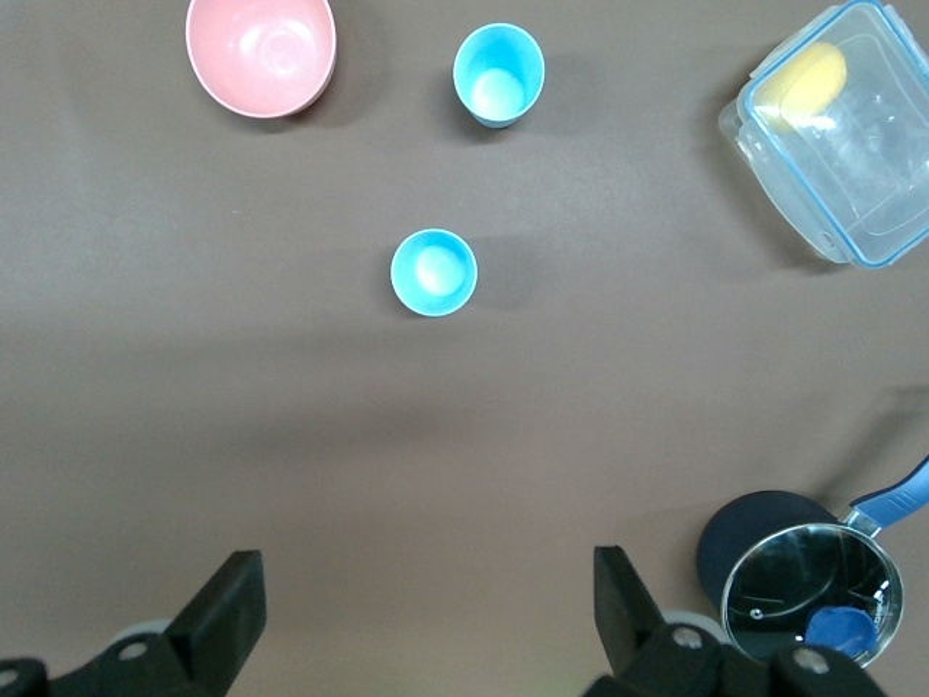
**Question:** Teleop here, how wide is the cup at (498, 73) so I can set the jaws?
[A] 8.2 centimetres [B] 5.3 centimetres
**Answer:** [A] 8.2 centimetres

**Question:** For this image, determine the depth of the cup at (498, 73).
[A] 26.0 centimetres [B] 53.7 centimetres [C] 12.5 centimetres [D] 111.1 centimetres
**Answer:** [B] 53.7 centimetres

